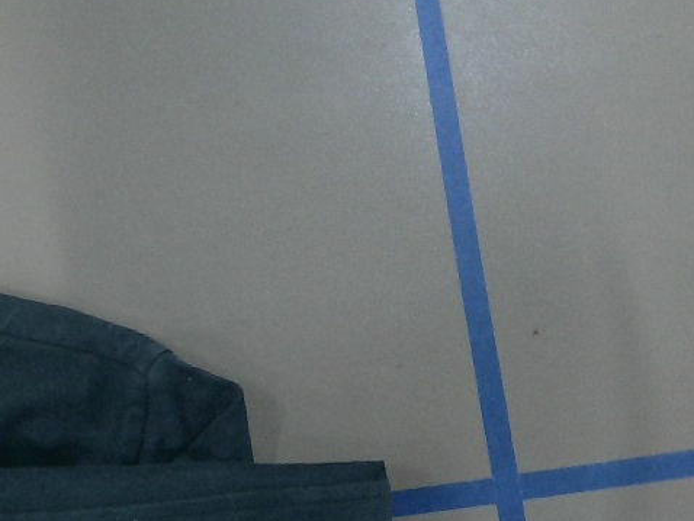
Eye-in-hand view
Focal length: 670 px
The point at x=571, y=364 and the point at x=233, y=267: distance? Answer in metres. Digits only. 0.139
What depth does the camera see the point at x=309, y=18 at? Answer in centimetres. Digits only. 28.7
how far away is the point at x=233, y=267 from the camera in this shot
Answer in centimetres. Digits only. 27.4
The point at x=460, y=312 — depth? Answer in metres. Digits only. 0.264
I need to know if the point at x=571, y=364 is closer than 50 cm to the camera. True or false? True
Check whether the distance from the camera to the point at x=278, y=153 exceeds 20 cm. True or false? True
